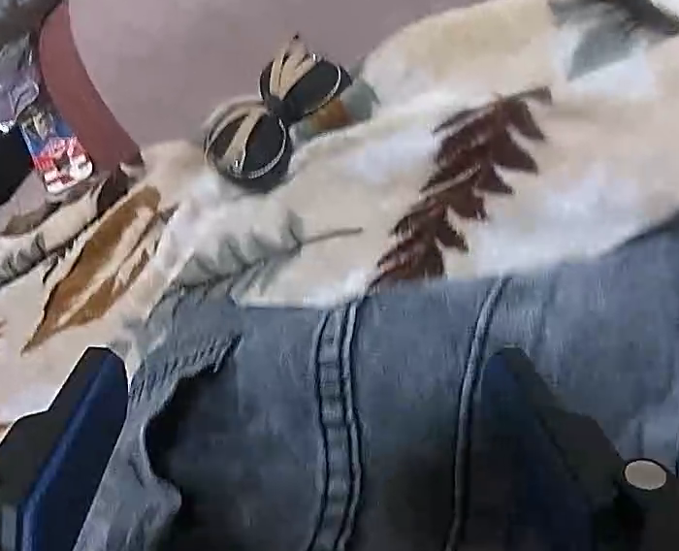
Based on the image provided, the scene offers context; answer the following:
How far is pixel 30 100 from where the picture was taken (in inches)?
23.55

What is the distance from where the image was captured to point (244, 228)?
1.186 ft

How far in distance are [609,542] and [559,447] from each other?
0.063 feet

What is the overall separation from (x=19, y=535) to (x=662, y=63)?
0.308 m

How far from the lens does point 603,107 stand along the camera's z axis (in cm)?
26.0

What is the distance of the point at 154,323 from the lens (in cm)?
33.1

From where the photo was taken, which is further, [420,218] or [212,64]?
[212,64]

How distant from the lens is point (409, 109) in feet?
1.118

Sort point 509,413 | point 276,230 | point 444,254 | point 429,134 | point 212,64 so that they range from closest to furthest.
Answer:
point 509,413, point 444,254, point 429,134, point 276,230, point 212,64

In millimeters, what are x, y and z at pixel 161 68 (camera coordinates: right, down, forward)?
(-160, -185, 496)

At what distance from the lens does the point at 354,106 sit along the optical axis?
1.198 feet

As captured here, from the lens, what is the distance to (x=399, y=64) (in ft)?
1.182

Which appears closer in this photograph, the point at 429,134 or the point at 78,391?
the point at 78,391

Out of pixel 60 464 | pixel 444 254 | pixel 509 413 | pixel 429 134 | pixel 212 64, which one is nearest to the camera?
pixel 60 464

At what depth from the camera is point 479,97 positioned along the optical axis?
0.319 meters

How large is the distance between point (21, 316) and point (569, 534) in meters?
0.481

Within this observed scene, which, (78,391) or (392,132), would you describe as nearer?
(78,391)

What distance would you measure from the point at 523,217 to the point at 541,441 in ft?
0.602

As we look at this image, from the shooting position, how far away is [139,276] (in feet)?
1.241

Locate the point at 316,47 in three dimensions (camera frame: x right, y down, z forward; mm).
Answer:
(-17, -183, 453)

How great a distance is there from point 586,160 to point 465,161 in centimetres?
6.3

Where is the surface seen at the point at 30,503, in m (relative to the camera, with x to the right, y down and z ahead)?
(-0.042, 0.033, 0.071)

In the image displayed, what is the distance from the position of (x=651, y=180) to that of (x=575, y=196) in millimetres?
36
